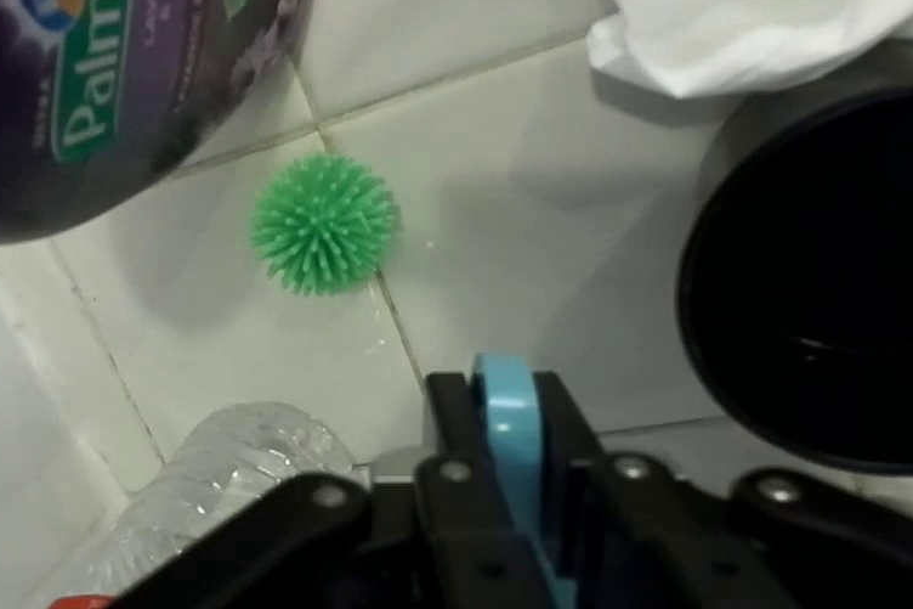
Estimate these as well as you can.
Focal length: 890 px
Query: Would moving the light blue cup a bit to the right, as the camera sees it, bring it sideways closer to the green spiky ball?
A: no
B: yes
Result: A: no
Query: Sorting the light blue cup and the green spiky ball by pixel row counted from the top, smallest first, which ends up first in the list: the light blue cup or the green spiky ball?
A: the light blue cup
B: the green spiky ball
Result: B: the green spiky ball
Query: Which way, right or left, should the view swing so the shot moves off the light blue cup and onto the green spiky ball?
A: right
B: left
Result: B: left
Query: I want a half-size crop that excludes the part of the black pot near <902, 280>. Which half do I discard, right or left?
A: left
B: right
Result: B: right
